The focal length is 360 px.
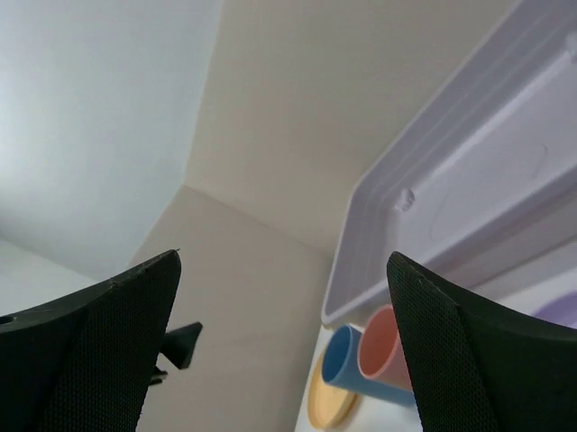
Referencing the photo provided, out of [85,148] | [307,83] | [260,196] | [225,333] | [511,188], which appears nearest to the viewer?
[511,188]

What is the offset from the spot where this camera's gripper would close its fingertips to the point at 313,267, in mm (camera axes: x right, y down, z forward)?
(60, 157, 997)

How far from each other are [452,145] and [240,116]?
480mm

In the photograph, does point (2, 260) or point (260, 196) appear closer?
point (260, 196)

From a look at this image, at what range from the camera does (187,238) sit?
3.396 feet

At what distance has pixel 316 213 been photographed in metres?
1.05

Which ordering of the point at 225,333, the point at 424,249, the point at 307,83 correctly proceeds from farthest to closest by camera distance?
the point at 225,333 > the point at 307,83 > the point at 424,249

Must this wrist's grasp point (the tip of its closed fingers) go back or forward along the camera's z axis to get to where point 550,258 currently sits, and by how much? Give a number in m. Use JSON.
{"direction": "forward", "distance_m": 0.249}

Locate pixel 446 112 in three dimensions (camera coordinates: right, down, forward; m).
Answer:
(0.288, -0.195, 0.676)

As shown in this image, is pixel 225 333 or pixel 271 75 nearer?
pixel 271 75

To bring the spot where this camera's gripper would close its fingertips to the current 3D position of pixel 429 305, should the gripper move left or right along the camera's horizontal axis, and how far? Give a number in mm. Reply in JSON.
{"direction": "right", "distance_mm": 44}

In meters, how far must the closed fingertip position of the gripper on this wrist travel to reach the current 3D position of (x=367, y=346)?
0.36

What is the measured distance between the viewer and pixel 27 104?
43.18 inches

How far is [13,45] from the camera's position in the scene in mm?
954

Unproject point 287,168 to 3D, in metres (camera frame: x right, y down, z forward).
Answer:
(-0.025, -0.118, 0.940)

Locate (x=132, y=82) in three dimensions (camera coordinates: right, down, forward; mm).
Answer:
(-433, -348, 929)

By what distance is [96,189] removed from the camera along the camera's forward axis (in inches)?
51.46

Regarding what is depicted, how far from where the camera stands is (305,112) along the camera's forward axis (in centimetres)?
79.4

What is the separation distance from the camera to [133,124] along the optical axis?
3.384 feet

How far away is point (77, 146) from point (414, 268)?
132.2 centimetres

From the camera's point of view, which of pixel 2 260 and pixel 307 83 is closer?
pixel 307 83

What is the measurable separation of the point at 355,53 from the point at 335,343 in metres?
0.52

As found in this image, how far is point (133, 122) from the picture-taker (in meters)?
1.03

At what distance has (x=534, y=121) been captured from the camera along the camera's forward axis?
523 mm

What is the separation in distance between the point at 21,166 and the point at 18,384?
1.63 m

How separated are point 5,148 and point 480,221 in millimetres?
1575

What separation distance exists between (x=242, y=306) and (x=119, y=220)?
2.423 feet
